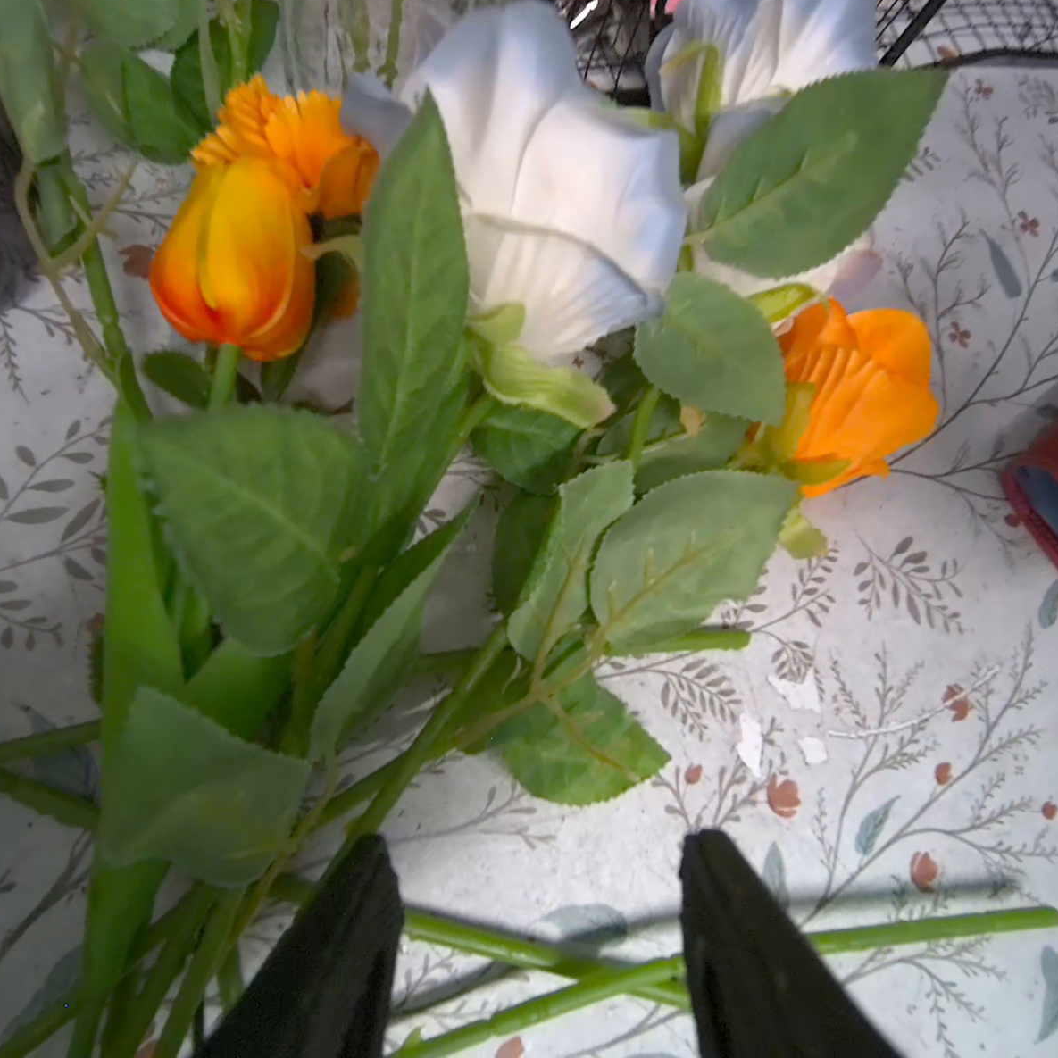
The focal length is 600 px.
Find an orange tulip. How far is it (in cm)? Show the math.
Location: (233, 270)
Edges: (216, 343), (271, 162)
Apparent size = sqrt((271 - 216)^2 + (343 - 162)^2) = 189 px
Physical size: about 4.0 cm
Distance = focal length * physical size / apparent size = 600 * 4.0 / 189 = 12.7 cm
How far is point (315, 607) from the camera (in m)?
0.107
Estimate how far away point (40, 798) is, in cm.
14.4
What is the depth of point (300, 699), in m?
0.132
